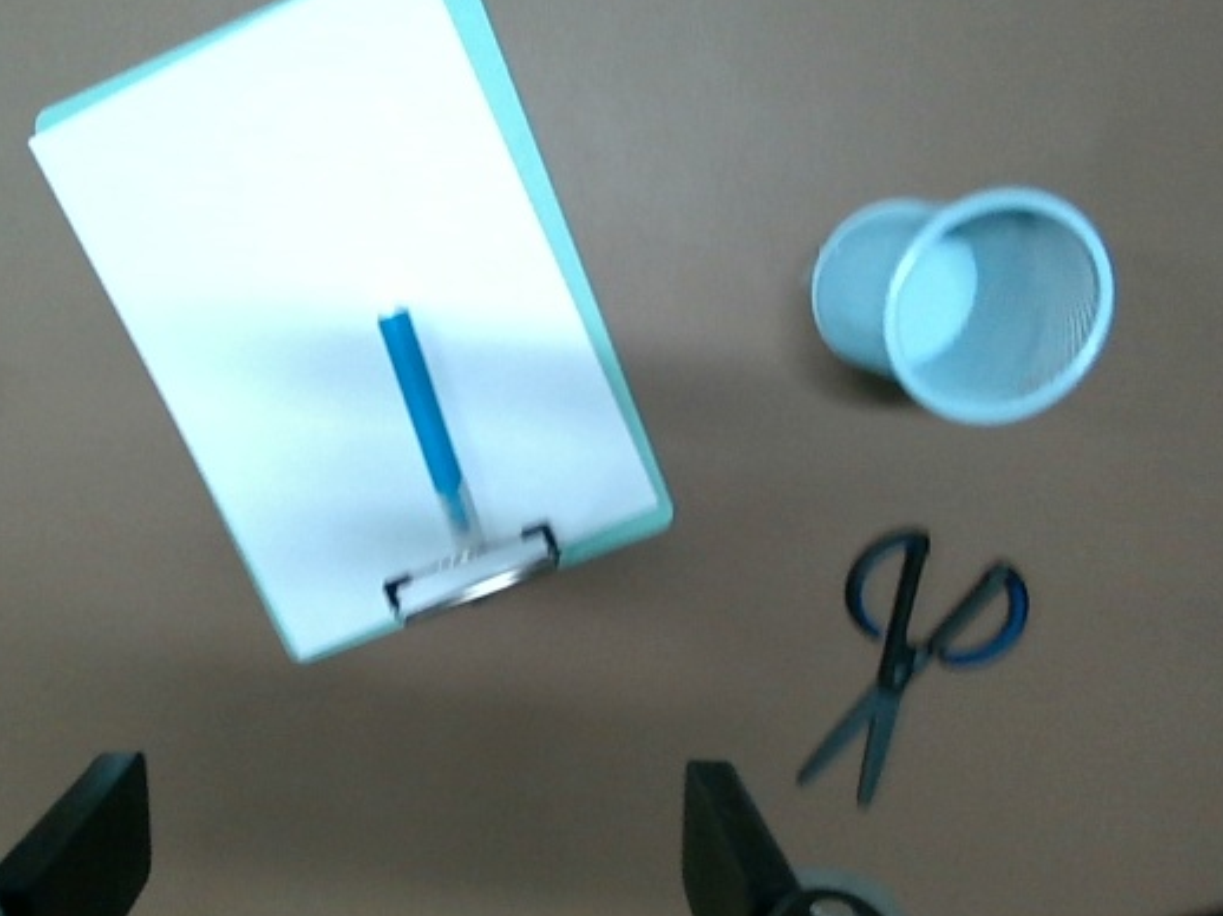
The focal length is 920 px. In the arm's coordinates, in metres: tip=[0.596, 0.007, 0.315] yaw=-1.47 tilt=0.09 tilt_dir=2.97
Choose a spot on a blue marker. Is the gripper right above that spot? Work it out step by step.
Blue marker: at (402, 345)
Going straight down, the gripper lands at: (472, 442)
Offset right in the picture ≈ -0.033 m
Offset up in the picture ≈ 0.052 m
Picture right, in the arm's axes = (cos(yaw), sin(yaw)) = (cos(-1.47), sin(-1.47)) = (0.101, -0.995)
Picture up, in the arm's axes = (-sin(yaw), cos(yaw)) = (0.995, 0.101)
Move = offset right × picture right + offset up × picture up = -0.033 × (0.101, -0.995) + 0.052 × (0.995, 0.101) = (0.048, 0.038) m
New position = tip + move = (0.596, 0.007) + (0.048, 0.038) = (0.644, 0.045) m
Distance to move = √(0.048² + 0.038²) = 0.061 m
Lined up (within 0.02 m)? 0.061 ≥ 0.02, so no
